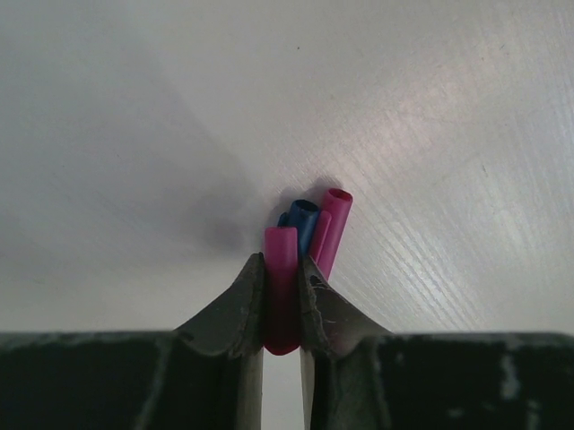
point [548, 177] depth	6.9 inches
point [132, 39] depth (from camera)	4.3 inches
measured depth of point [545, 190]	7.0 inches
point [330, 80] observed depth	5.1 inches
